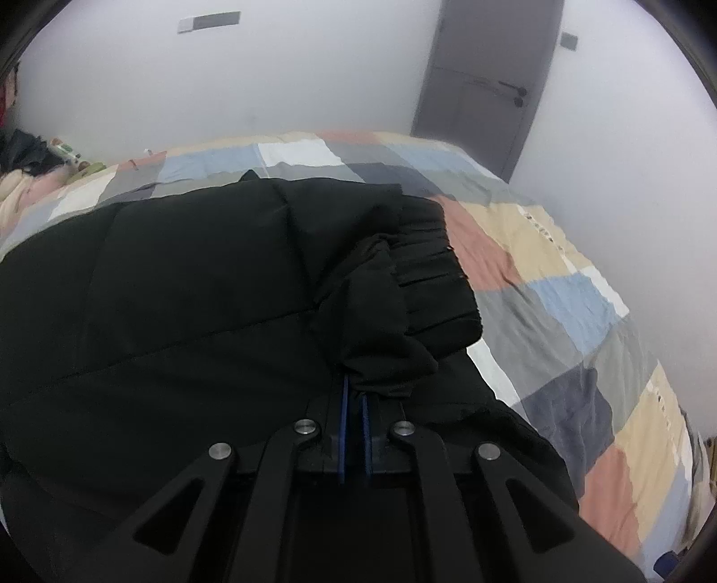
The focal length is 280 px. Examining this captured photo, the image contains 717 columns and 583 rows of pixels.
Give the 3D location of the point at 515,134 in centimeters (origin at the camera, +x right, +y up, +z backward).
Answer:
(81.1, 82.9, -101.4)

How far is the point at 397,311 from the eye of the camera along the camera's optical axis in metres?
0.106

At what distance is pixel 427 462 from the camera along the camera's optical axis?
0.200ft

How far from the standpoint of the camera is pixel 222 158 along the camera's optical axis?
1.791 feet

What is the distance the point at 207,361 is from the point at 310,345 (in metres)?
0.049

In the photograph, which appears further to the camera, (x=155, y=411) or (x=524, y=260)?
(x=524, y=260)

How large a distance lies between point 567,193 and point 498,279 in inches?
38.98

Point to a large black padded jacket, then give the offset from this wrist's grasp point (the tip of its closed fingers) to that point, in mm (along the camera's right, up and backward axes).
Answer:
(179,291), offset (-80, 39, 20)

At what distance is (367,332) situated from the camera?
10.2 centimetres

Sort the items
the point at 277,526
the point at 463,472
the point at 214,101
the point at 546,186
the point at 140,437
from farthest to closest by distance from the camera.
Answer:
the point at 214,101
the point at 546,186
the point at 140,437
the point at 463,472
the point at 277,526

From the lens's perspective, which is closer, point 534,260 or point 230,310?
point 230,310

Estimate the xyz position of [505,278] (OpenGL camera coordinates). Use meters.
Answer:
(0.240, 0.036, -0.384)

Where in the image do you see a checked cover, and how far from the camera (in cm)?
[560,278], 42.8 cm

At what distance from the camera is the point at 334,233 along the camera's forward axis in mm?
117

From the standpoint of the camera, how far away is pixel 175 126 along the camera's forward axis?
111.1 centimetres

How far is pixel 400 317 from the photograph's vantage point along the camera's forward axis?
10.5 cm

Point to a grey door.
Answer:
(483, 81)

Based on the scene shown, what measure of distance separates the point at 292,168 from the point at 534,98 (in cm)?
122.3

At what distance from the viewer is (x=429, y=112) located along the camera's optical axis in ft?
4.905

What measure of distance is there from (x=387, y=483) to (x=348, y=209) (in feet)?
0.355
